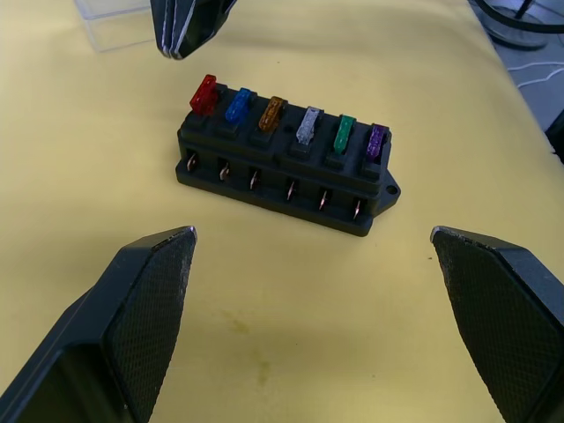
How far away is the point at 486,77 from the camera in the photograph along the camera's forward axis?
247 mm

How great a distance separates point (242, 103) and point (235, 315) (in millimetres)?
93

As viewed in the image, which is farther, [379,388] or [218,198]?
[218,198]

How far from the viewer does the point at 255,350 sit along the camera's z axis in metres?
0.13

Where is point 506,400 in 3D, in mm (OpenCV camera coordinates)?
(46, 40, 68)

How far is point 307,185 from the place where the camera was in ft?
0.51

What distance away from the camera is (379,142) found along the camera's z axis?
0.490 ft

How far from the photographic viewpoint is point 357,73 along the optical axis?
239mm

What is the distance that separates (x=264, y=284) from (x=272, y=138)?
0.211 ft

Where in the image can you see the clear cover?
[109,22]

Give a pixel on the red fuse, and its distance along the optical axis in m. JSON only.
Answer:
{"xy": [204, 93], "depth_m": 0.160}

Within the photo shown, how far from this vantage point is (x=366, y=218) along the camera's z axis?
15.5 centimetres

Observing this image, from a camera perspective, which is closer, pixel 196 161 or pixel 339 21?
pixel 196 161

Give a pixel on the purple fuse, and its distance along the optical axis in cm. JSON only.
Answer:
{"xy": [376, 140], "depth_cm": 14.9}

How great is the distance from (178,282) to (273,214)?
9.0 cm

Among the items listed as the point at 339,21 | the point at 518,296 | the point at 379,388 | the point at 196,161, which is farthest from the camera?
the point at 339,21

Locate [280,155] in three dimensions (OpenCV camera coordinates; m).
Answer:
(0.000, -0.022, 0.150)

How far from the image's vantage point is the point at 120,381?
0.191 feet

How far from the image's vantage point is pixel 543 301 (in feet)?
0.20

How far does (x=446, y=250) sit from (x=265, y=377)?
7.9 cm
